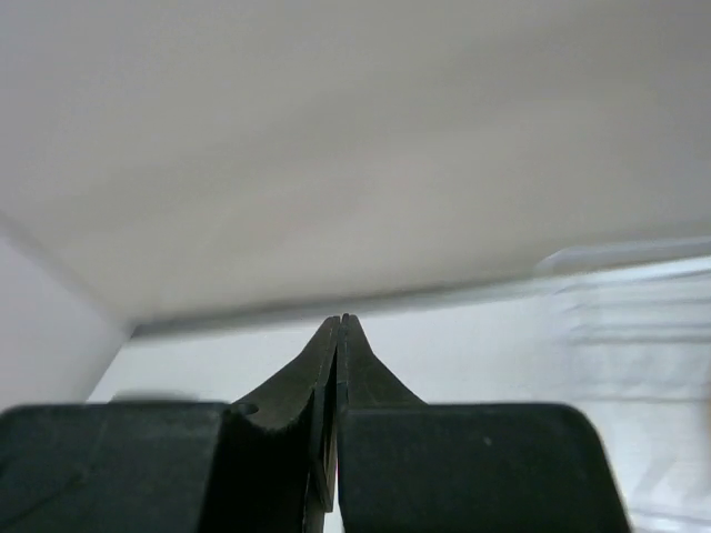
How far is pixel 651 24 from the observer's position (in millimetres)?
359

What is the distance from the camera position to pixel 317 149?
521 millimetres

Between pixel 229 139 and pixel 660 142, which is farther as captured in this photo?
pixel 229 139

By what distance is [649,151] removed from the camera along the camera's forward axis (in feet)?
1.406

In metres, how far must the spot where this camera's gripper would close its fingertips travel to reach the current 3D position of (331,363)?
0.049

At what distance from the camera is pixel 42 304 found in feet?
2.347

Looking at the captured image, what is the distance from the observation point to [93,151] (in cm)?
60.7

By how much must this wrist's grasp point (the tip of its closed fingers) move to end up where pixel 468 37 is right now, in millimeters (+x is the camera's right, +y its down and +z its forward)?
(106, -232, 249)

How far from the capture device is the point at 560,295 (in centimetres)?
49.5

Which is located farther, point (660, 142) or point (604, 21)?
point (660, 142)

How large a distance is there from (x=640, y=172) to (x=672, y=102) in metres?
0.073

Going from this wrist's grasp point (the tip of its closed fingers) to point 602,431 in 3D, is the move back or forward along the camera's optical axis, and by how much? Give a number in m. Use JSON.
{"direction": "forward", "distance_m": 0.231}

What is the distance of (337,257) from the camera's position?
64.0 cm

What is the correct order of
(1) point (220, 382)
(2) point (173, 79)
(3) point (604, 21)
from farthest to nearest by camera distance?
(1) point (220, 382) > (2) point (173, 79) > (3) point (604, 21)

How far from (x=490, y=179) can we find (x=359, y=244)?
0.659 ft

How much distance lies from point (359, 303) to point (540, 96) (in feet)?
1.131

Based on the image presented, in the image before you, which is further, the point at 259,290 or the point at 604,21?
the point at 259,290

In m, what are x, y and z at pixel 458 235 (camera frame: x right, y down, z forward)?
(0.128, -0.043, 0.559)

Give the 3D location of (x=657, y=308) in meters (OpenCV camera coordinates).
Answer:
(0.301, 0.039, 0.436)

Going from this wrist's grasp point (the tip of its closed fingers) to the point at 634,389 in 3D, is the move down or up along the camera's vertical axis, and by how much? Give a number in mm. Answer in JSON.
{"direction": "down", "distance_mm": 89}

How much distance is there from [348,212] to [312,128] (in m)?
0.121

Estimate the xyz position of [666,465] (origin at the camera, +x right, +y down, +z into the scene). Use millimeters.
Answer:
(245, 156, 344)

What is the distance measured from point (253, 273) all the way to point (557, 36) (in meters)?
0.523

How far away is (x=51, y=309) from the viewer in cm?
72.6

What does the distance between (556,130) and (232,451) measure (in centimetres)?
47.8

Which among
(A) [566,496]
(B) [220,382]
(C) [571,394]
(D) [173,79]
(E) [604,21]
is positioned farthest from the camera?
(B) [220,382]

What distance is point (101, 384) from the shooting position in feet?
2.456
